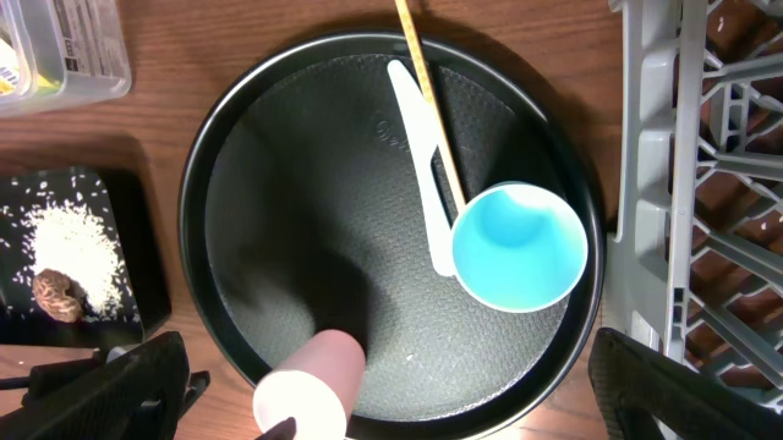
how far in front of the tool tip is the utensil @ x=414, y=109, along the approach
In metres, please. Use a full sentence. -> Along the gripper's pointing direction, the utensil @ x=414, y=109 lies ahead of the fingertips by 0.234 metres.
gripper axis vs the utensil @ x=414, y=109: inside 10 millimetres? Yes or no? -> No
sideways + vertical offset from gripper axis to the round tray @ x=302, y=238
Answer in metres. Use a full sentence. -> The alignment correction needed for the round tray @ x=302, y=238 in the gripper's own frame is 0.078 metres left and 0.094 metres down.
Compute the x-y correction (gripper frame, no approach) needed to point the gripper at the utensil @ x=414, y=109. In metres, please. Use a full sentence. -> The alignment correction needed for the utensil @ x=414, y=109 in the tool frame is 0.018 metres right and 0.021 metres up.
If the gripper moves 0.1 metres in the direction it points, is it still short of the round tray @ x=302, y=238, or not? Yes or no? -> Yes
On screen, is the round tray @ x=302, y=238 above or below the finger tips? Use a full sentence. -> The round tray @ x=302, y=238 appears above the finger tips in the picture.
